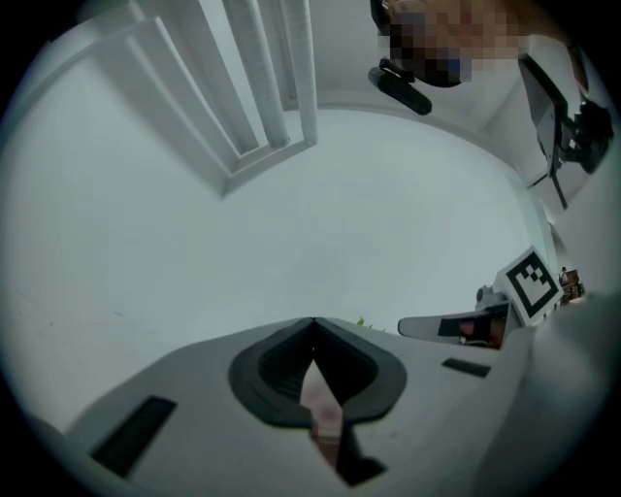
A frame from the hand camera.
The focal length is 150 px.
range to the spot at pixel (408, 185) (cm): 69.0
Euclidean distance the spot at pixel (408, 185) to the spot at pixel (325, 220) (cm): 52.1
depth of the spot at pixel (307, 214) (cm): 67.6
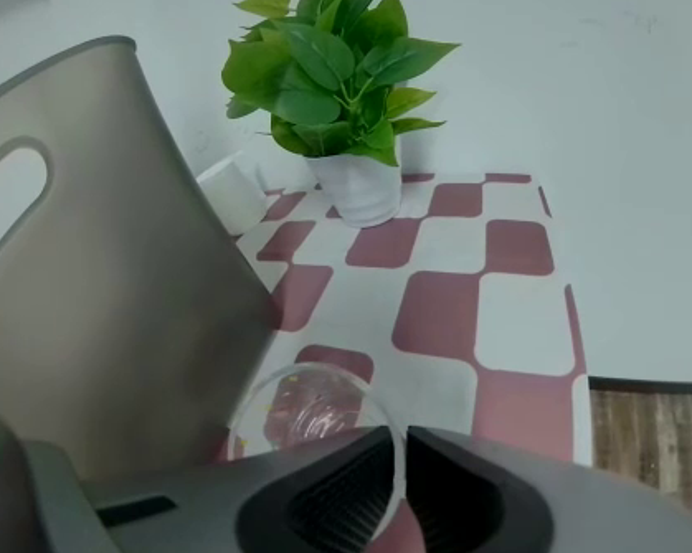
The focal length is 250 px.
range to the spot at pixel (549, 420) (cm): 10.6
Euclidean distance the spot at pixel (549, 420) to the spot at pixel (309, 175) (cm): 48.0
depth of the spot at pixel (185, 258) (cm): 16.1
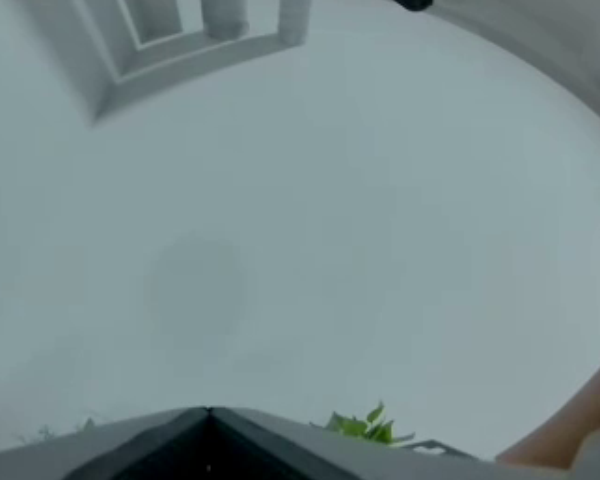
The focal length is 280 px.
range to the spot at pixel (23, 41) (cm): 30.5
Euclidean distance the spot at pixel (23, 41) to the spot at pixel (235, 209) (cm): 55.1
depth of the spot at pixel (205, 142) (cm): 62.8
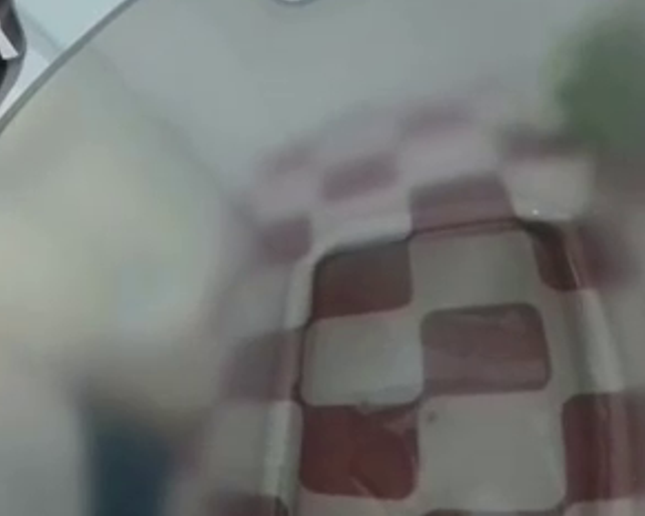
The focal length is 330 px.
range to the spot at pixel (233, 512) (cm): 19.4
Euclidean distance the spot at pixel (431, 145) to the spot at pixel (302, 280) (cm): 19.0
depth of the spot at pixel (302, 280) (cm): 30.4
